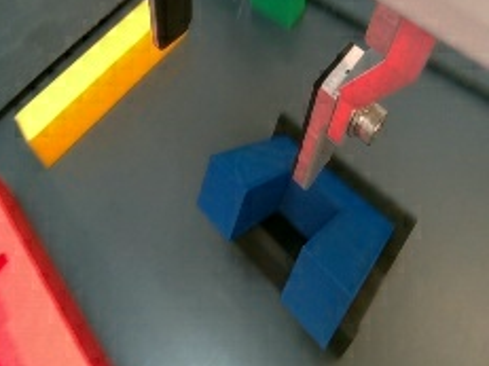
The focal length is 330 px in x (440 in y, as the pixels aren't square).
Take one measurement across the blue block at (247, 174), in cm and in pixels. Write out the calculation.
True size ≈ 4.9 cm
Opposite edges: (229, 152), (273, 208)
Size in pixels = √((273 - 229)² + (208 - 152)²) = 71 px
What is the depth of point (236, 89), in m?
0.36
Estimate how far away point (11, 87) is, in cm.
38.9
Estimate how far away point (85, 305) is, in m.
0.28
